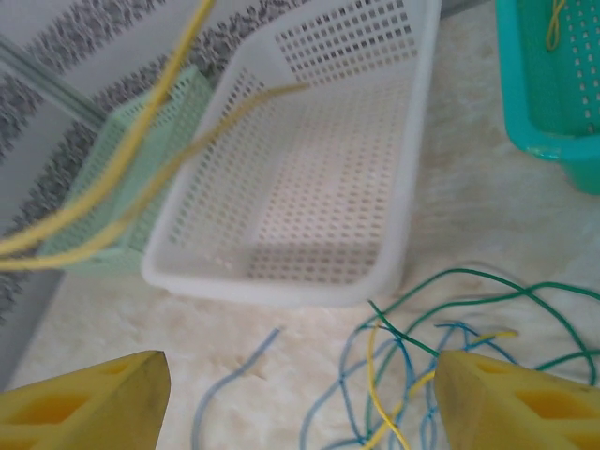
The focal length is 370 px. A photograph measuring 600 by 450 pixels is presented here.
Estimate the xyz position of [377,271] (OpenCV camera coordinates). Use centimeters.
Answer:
(4.5, 2.5, 21.5)

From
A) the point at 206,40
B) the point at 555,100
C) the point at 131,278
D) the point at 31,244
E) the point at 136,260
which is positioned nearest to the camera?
the point at 555,100

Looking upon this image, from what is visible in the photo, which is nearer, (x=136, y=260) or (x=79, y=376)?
(x=79, y=376)

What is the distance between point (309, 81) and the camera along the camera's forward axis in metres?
0.493

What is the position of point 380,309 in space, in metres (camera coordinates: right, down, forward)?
(0.069, 0.069, 0.317)

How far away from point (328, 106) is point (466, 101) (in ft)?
0.565

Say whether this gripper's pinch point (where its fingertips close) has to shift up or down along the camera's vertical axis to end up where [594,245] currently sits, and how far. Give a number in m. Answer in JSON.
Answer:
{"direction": "up", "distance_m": 0.024}

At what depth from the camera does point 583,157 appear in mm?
183

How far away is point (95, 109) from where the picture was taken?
2.629 ft

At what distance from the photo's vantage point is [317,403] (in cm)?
30.8

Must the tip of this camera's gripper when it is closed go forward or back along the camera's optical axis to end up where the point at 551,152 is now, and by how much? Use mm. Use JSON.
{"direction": "forward", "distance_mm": 98}

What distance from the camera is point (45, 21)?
0.625 meters

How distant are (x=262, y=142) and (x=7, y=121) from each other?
565 millimetres

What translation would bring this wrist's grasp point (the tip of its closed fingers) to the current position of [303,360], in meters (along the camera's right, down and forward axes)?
(0.002, 0.084, 0.242)

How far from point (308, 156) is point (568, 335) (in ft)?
1.029

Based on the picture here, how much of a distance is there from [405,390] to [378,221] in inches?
5.88

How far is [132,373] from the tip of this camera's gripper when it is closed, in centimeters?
4.0

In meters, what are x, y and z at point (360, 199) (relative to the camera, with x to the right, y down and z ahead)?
(0.061, -0.030, 0.376)

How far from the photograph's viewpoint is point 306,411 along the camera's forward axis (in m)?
0.311

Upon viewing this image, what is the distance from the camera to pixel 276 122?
0.488m

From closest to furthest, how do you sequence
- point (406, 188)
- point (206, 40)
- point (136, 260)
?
point (406, 188) < point (136, 260) < point (206, 40)

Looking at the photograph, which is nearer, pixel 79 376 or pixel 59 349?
pixel 79 376

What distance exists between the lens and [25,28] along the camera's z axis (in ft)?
2.135

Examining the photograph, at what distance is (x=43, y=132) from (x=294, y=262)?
2.202 ft

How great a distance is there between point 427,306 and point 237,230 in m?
0.229

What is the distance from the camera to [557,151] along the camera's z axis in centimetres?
19.0

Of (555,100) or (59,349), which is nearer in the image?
(555,100)
